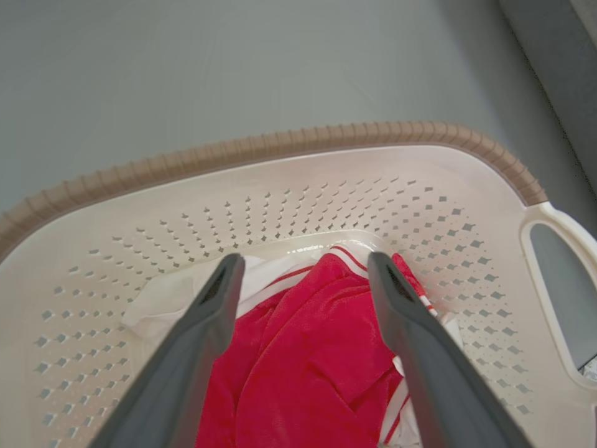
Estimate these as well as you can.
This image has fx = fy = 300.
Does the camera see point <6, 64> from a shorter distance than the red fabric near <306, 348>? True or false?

False.

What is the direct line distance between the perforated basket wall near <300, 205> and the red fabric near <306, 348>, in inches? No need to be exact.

My estimate is 4in.

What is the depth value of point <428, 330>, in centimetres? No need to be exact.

Estimated at 7cm.

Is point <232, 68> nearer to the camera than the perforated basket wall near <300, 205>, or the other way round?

The perforated basket wall near <300, 205> is closest.

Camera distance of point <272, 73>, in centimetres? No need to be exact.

Close to 34cm.

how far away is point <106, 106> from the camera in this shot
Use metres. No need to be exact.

Its depth is about 0.30m.

